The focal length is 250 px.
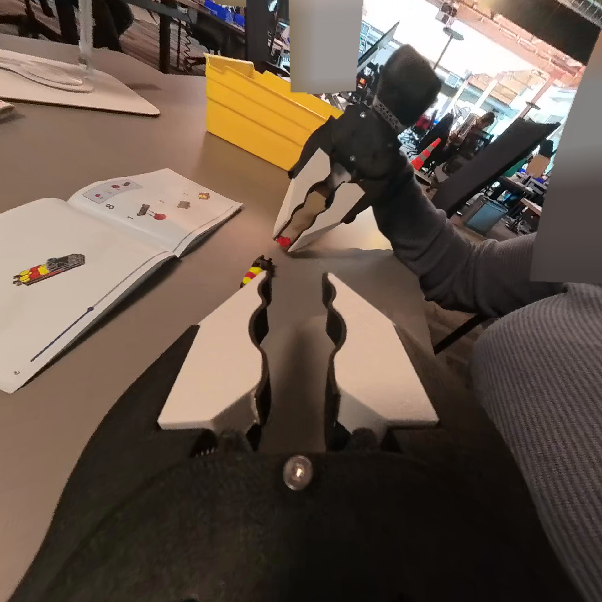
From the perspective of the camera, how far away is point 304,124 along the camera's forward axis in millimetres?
410

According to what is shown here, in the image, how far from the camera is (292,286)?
25.7 centimetres

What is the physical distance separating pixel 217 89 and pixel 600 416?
0.574m

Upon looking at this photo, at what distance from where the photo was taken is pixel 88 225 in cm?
19.7

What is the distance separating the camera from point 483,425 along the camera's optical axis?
0.205 ft

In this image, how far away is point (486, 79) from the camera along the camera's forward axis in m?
4.845

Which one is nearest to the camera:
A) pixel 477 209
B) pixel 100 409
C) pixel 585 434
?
pixel 100 409

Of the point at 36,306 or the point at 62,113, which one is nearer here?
the point at 36,306

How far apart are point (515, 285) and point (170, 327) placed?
1.290 feet

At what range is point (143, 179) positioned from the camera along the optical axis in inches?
10.77

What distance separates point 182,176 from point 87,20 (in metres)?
0.300

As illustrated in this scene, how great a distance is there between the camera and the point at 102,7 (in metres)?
1.977

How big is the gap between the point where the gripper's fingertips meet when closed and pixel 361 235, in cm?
28.6

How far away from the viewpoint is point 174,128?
1.347ft

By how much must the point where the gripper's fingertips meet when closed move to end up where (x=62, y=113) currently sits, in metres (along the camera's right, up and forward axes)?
(-0.294, 0.216, 0.160)

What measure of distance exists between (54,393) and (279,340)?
0.439 feet

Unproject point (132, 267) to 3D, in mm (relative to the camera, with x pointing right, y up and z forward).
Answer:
(-123, 24, 185)

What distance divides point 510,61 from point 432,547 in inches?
292.02

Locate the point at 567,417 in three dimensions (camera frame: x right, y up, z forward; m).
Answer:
(0.173, -0.075, 0.164)

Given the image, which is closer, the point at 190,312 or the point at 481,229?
the point at 190,312

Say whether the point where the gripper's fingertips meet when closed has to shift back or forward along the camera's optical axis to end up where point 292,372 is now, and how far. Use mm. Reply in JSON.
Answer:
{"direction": "forward", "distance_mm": 38}

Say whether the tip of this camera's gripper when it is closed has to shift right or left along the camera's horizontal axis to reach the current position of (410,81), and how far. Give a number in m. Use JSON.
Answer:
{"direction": "right", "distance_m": 0.077}

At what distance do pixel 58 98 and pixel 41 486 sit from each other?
1.472 ft

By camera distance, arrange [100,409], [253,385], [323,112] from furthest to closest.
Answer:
[323,112]
[100,409]
[253,385]

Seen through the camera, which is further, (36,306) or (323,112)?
(323,112)

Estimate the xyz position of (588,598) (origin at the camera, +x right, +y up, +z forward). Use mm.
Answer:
(140, -144, 123)

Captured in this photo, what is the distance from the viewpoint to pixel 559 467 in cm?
15.3
